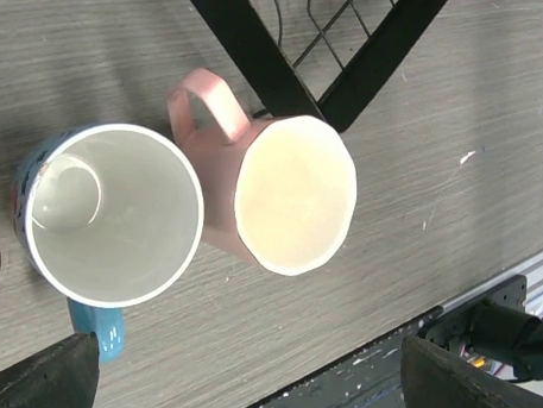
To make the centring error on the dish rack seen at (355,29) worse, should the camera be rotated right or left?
left
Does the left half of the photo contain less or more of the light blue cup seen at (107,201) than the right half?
more
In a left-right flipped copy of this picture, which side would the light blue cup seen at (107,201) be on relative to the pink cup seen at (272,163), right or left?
right
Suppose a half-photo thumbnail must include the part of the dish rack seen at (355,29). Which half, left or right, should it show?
right
